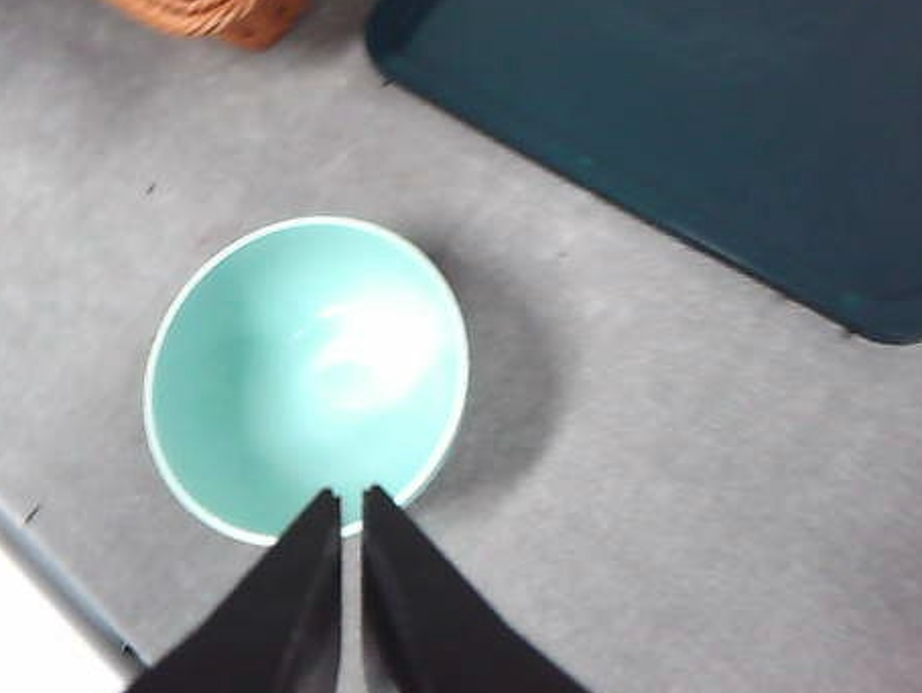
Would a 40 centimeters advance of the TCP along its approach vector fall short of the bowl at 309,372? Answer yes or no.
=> no
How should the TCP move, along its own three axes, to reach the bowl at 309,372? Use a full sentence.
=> Go 1.6 centimeters to the left, 9.4 centimeters down and 23.7 centimeters forward.
